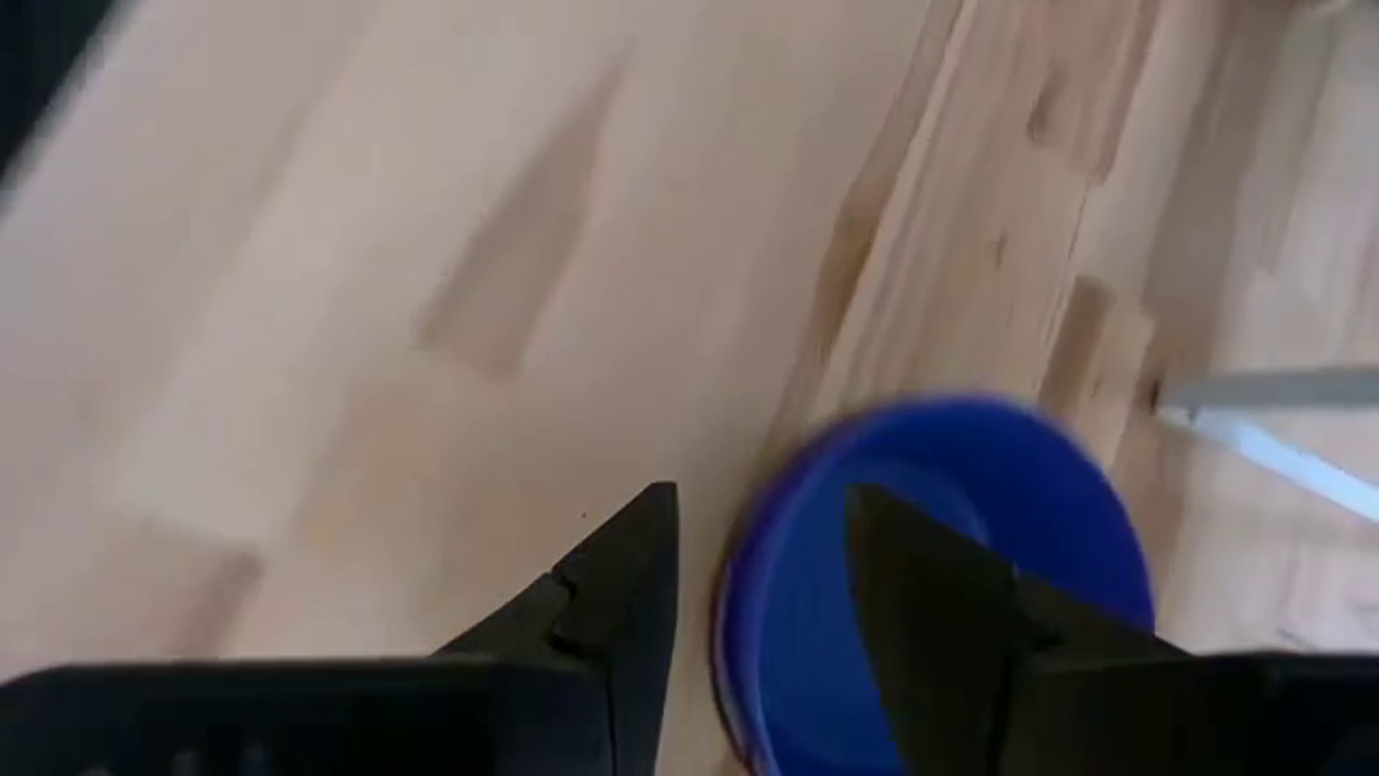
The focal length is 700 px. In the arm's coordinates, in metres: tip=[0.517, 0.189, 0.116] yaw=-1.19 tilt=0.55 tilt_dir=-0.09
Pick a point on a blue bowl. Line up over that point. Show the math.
Blue bowl: pixel (970, 455)
Going straight down, the gripper lands at: (636, 491)
Error right in the picture ≈ 0.086 m
Error up in the picture ≈ 0.011 m
Picture right, in the arm's axes = (cos(yaw), sin(yaw)) = (cos(-1.19), sin(-1.19)) = (0.372, -0.928)
Picture up, in the arm's axes = (-sin(yaw), cos(yaw)) = (0.928, 0.372)
Move = error right · picture right + error up · picture up = 0.086 · (0.372, -0.928) + 0.011 · (0.928, 0.372) = (0.042, -0.076) m
New position = tip + move = (0.517, 0.189) + (0.042, -0.076) = (0.559, 0.113) m
Length of the move = √(0.042² + (-0.076)²) = 0.087 m
Lined up before the move (within 0.02 m)? 0.087 ≥ 0.02, so no
